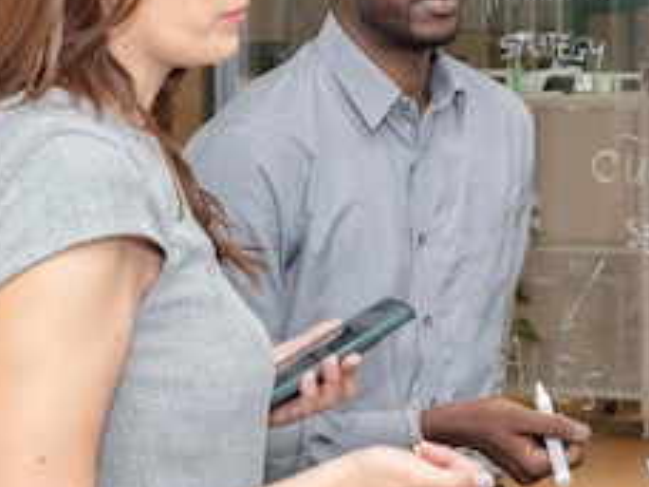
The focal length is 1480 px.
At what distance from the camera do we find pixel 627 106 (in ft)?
12.8

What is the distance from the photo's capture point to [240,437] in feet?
4.43

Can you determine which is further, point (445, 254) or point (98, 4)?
point (445, 254)

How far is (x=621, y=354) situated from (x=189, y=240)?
318 cm

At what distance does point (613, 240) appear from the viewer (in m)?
4.11

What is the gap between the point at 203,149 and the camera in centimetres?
227

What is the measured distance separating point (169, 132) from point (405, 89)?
0.83m

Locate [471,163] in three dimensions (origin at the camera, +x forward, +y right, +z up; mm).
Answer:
(2332, 231, 125)

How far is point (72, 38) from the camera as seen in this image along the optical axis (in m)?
1.33

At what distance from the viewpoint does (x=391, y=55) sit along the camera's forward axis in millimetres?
2300

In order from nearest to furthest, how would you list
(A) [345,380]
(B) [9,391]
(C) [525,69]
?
(B) [9,391]
(A) [345,380]
(C) [525,69]

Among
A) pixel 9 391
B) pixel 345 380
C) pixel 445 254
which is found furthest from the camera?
pixel 445 254

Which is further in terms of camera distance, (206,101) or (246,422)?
(206,101)

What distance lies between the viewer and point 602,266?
4197mm

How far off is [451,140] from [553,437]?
28.6 inches

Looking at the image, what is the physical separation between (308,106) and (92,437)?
3.81ft

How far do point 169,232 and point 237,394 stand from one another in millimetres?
165

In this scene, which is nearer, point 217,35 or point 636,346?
point 217,35

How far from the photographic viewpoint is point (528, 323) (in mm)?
4476

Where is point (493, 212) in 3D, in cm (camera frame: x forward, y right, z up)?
(232, 27, 5)

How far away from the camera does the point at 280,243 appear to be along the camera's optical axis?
7.21ft

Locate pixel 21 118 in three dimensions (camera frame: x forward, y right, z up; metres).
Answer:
(1.28, -0.26, 0.11)

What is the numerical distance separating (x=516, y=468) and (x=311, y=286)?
50cm
